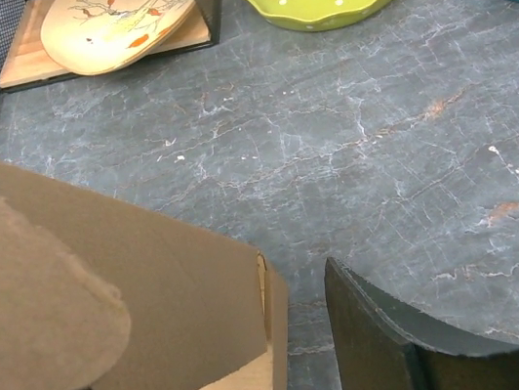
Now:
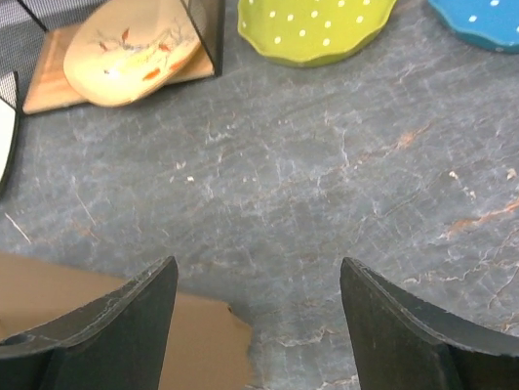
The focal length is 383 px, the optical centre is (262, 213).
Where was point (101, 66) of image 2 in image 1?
[84, 34]
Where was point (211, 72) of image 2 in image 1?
[206, 39]
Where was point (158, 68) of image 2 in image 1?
[146, 34]
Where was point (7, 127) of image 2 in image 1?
out of view
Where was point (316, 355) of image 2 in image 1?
[328, 366]
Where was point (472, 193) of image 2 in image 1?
[518, 170]
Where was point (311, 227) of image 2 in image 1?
[322, 212]
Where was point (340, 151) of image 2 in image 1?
[356, 123]
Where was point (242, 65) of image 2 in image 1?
[242, 32]
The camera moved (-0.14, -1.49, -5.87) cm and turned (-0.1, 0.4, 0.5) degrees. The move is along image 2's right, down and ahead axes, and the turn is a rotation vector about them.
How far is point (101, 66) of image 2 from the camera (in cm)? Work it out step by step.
In image 1: (84, 34)
Lens distortion: small
With the camera's turn undone = (84, 34) rotated by (0.1, -0.4, -0.5) degrees = (79, 34)
Disparity in y = 34 - 66 = -32 px
Pixels from centre = 34 - 213 = -179 px
Depth = (focal length * move down - pixels from centre * move ahead) / disparity = (383 * (-1.49) - (-179) * (-5.87)) / (-32) = (-570.67 - 1050.73) / (-32) = -1621.4 / (-32) = 50.7 cm
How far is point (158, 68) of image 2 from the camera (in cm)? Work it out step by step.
In image 1: (146, 34)
Lens distortion: small
With the camera's turn undone = (146, 34) rotated by (0.1, -0.4, -0.5) degrees = (141, 34)
Disparity in y = 34 - 68 = -34 px
Pixels from centre = 34 - 213 = -179 px
Depth = (focal length * move down - pixels from centre * move ahead) / disparity = (383 * (-1.49) - (-179) * (-5.87)) / (-34) = (-570.67 - 1050.73) / (-34) = -1621.4 / (-34) = 47.7 cm
